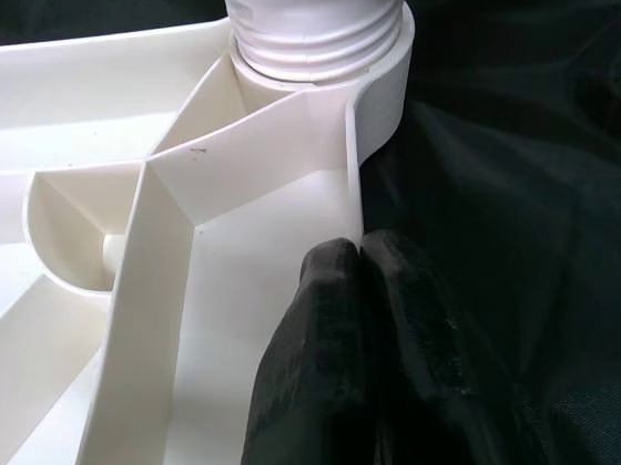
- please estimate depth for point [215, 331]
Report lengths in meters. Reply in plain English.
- The depth of point [215, 331] is 0.137 m.
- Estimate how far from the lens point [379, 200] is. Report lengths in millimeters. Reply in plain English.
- From where the picture was taken, point [379, 200] is about 153 mm away.
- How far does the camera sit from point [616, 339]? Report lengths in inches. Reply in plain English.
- Point [616, 339] appears at a camera distance of 4.6 in.
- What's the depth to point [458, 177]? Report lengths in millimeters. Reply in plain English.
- From the lens, point [458, 177] is about 153 mm away.
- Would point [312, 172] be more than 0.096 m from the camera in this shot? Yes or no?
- Yes
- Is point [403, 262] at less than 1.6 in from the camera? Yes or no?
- No
